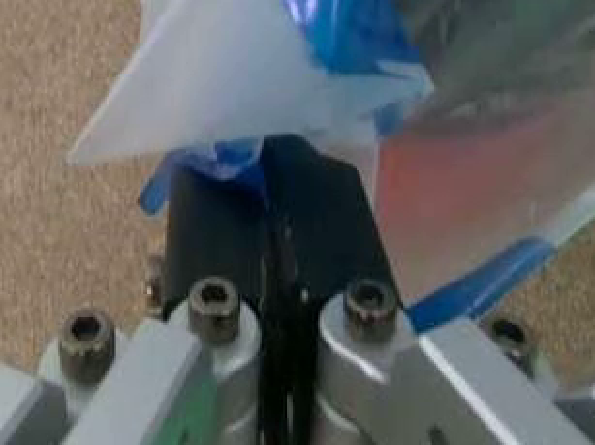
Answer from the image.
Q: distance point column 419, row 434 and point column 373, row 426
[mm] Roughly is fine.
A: 9 mm
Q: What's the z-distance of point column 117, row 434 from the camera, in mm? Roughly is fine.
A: 69 mm
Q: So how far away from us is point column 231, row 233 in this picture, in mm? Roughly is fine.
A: 108 mm
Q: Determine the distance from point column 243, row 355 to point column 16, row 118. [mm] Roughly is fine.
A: 367 mm
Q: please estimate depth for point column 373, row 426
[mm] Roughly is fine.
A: 94 mm
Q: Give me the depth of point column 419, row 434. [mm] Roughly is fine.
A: 86 mm
